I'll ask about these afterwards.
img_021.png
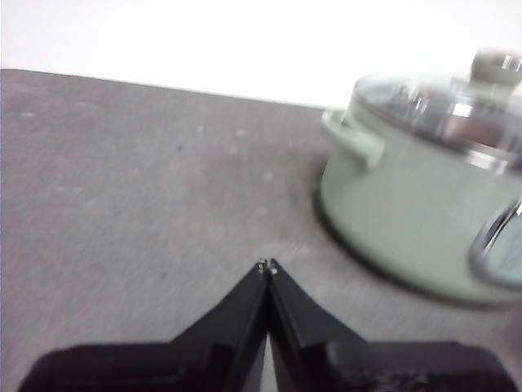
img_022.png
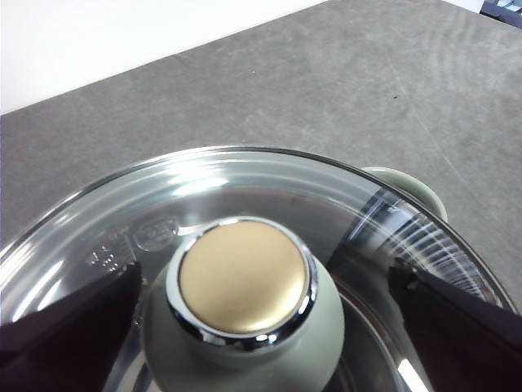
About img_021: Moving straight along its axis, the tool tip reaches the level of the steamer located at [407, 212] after 6.4 inches.
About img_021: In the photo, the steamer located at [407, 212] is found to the right of the gripper.
